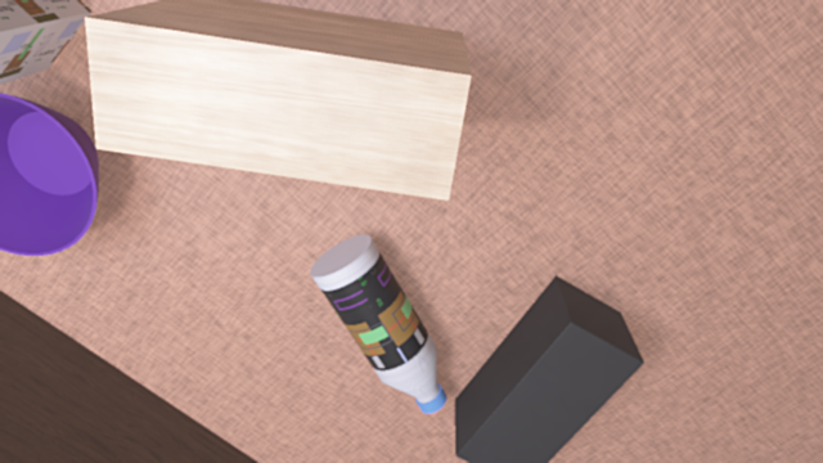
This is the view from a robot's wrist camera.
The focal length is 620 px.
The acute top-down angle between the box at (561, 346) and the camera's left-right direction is 59 deg.
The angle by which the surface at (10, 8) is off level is 90 deg.
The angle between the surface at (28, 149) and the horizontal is 0 deg.
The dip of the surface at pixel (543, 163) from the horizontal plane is 0 deg.
